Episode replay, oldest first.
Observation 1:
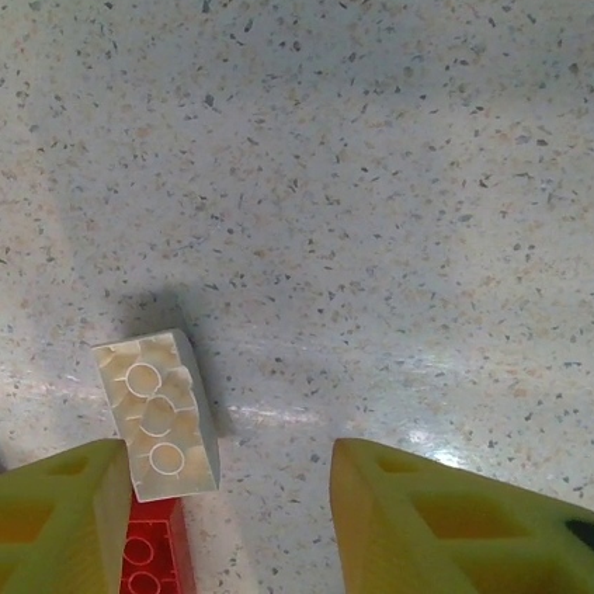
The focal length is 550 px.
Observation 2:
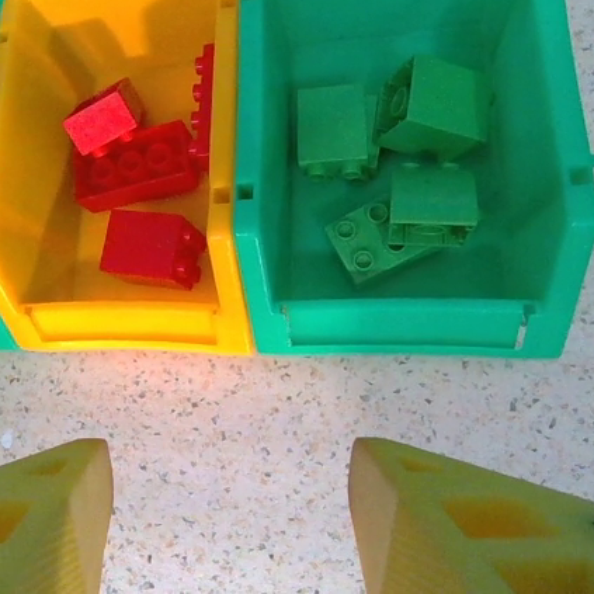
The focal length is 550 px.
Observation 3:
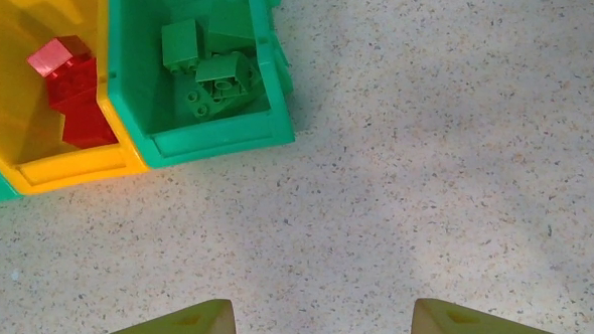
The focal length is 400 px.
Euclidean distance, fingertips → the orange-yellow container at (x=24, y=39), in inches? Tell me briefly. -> About 16.1 inches.
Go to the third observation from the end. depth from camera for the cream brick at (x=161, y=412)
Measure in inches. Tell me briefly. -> Around 7.9 inches.
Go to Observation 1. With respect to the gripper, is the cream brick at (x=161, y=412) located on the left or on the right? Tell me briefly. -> Should be left.
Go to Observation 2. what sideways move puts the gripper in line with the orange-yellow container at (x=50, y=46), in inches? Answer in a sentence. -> It's 3.6 inches left.
